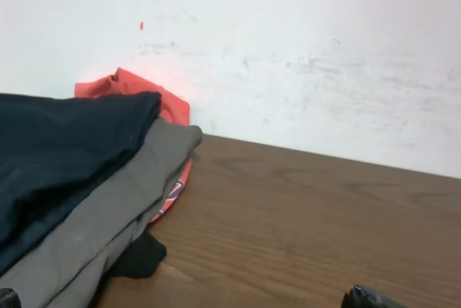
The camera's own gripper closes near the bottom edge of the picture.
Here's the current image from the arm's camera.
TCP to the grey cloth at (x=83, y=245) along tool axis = 0.166 metres
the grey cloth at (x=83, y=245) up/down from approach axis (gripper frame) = 0.102 metres down
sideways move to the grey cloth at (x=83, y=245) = 0.085 metres left
